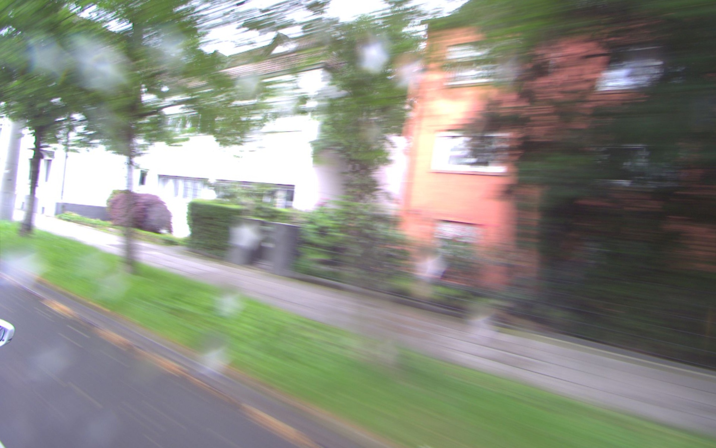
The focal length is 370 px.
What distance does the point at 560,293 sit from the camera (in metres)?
6.69

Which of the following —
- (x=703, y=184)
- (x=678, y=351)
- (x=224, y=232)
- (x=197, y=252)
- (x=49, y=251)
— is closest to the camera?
(x=703, y=184)

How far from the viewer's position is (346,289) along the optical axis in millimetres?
8522

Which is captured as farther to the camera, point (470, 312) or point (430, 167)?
point (430, 167)

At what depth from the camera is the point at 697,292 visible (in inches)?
215

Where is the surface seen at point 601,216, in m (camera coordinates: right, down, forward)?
(3.96, -0.27, 6.03)

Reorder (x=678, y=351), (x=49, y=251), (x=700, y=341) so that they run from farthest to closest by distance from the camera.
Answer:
(x=49, y=251) > (x=678, y=351) > (x=700, y=341)

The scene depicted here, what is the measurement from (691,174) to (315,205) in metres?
13.5

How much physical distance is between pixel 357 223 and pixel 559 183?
4.35 metres

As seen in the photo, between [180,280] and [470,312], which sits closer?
[180,280]

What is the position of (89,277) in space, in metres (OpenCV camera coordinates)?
(-4.38, 0.68, 5.97)

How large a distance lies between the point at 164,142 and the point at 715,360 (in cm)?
1124

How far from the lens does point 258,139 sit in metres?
7.47

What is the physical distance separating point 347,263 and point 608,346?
5252 millimetres

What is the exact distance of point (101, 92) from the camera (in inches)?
311

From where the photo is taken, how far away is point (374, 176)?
17.8 meters

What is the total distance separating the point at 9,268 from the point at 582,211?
999cm

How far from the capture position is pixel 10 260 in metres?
7.09

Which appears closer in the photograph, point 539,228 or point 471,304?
point 539,228

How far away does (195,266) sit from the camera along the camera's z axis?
10083 mm

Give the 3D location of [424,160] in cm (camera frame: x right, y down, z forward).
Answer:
(227, -247, 1283)

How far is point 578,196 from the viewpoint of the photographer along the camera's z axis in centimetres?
557

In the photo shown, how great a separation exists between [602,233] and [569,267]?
794 millimetres
